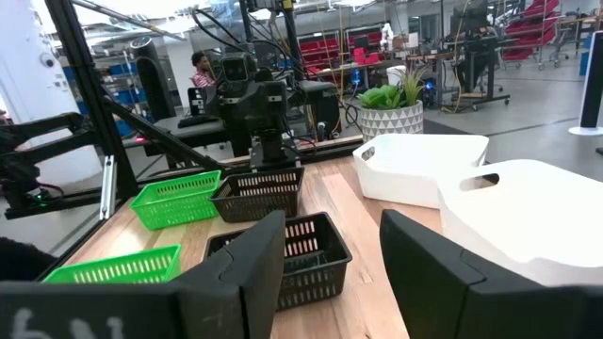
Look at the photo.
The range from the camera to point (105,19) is 2843 mm.
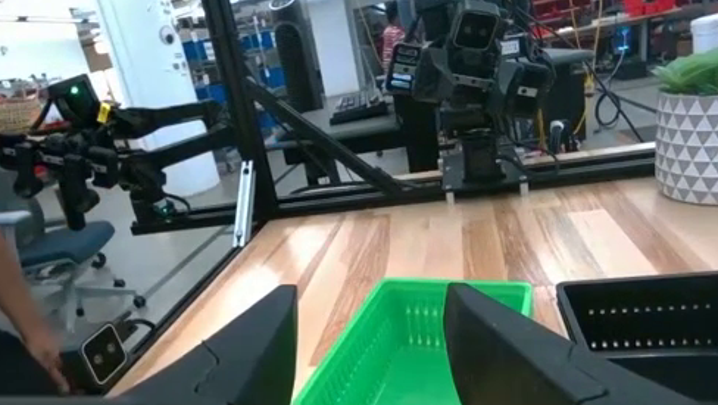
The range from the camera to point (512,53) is 606 mm.
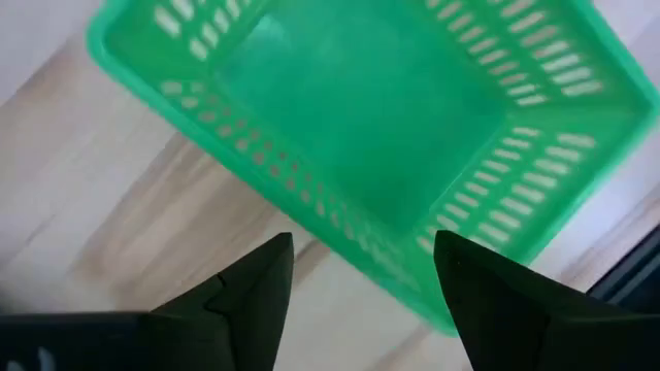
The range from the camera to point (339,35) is 147 mm.
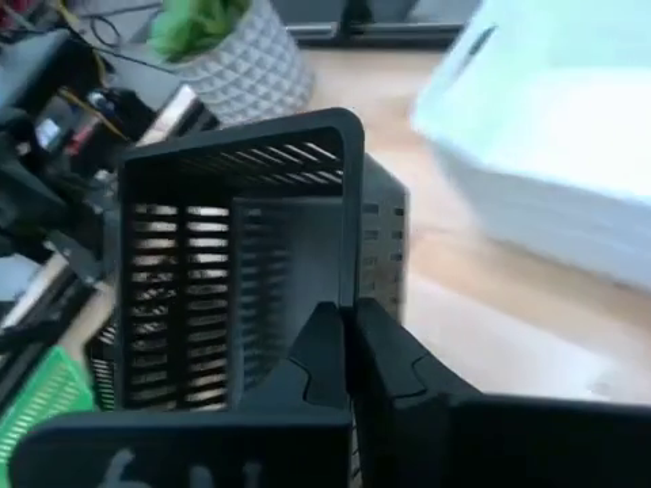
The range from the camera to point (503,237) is 333 mm.
